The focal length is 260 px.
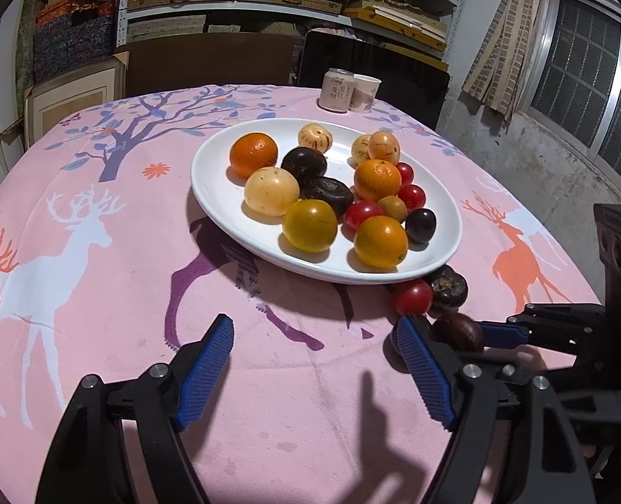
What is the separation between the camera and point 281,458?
10.0 centimetres

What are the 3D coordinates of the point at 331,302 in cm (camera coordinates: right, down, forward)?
(1.4, 3.3, 17.3)

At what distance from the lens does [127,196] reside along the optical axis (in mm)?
205

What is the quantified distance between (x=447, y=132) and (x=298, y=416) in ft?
6.351

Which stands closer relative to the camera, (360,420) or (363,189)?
(360,420)

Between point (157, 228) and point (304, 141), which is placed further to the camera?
point (304, 141)

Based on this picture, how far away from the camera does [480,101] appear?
3.931 feet

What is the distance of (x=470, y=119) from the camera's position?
131.7cm

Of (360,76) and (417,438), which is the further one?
(360,76)

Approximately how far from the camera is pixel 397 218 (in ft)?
0.711

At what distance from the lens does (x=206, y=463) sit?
0.291 feet

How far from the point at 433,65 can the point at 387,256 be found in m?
1.760

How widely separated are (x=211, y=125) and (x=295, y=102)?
8.70 inches

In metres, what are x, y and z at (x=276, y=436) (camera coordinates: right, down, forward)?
(-0.018, 0.093, 0.108)

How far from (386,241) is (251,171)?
13.4cm

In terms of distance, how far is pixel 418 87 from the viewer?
1.294 meters

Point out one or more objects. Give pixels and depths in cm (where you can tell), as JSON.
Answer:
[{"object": "dark brown fruit", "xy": [458, 333], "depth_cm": 13.4}, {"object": "paper cup", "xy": [365, 93], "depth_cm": 48.6}, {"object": "drink can", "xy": [337, 90], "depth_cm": 45.5}, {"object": "white plate", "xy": [217, 201]}]

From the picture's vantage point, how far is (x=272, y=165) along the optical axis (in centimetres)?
23.1
